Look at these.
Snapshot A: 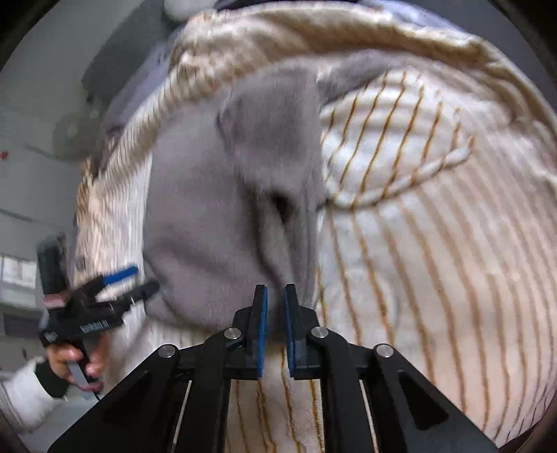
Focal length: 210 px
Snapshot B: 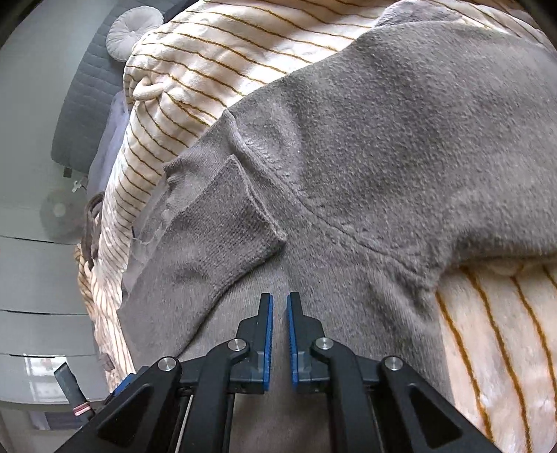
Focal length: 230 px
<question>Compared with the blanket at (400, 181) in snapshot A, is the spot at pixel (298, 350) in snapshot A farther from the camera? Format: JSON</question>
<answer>{"value": false}</answer>
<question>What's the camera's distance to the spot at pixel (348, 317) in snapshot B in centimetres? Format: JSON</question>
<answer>{"value_cm": 9.7}</answer>
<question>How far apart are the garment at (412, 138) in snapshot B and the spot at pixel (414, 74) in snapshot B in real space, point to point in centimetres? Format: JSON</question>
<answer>{"value_cm": 3.8}</answer>
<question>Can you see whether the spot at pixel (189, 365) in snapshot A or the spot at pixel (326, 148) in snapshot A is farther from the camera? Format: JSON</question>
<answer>{"value": "spot at pixel (326, 148) in snapshot A"}</answer>
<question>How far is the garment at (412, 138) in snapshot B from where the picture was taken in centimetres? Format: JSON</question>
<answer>{"value_cm": 8.7}</answer>
